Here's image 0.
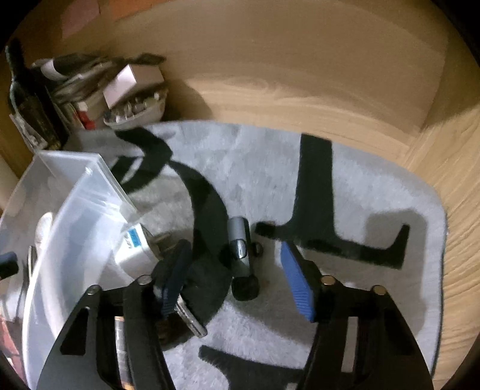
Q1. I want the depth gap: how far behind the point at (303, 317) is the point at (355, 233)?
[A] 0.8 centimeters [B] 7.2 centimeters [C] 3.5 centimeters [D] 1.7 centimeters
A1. C

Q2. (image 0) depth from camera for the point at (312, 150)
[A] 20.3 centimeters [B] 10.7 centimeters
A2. A

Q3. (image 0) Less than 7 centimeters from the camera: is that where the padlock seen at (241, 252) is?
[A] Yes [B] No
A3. B

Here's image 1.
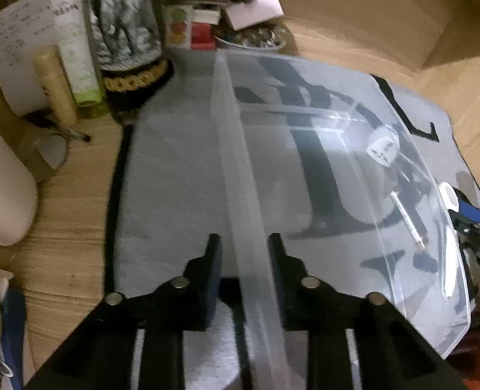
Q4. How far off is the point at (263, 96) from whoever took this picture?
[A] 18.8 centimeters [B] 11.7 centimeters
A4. A

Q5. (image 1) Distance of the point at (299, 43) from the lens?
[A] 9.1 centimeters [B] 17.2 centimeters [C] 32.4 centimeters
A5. C

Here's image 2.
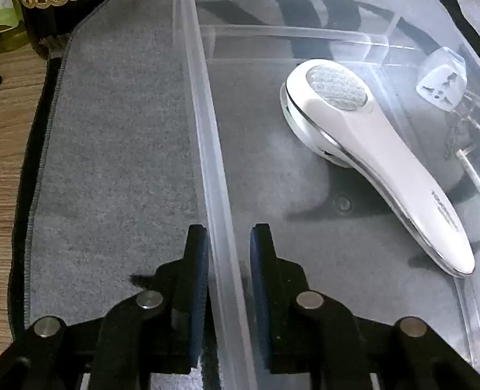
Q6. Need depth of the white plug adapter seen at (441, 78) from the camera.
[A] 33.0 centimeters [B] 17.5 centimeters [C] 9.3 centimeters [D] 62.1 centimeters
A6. B

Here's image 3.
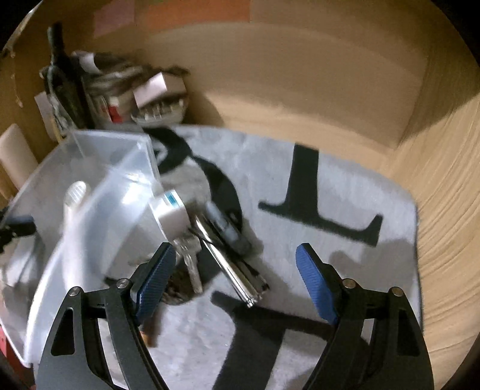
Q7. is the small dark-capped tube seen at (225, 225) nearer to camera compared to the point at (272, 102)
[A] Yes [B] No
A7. A

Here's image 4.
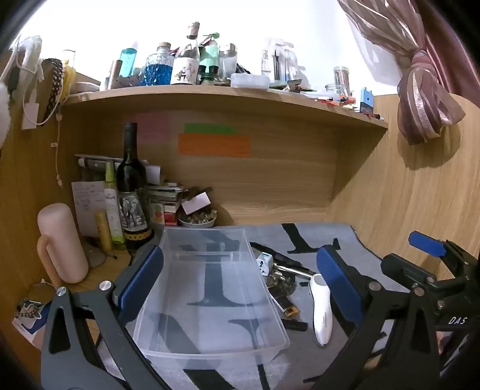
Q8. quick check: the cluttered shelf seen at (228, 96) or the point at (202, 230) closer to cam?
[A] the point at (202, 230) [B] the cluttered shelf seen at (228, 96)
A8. B

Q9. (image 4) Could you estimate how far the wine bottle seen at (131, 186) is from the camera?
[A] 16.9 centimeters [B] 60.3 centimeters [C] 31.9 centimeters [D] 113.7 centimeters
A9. C

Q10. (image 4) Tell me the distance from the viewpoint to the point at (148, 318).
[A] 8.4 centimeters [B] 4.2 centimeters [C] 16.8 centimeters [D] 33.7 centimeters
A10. C

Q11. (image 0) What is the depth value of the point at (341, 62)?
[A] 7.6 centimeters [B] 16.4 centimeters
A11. B

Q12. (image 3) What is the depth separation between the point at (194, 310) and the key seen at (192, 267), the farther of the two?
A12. 2.5 centimeters.

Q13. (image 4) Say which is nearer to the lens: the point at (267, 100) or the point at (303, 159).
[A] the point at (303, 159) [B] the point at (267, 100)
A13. B

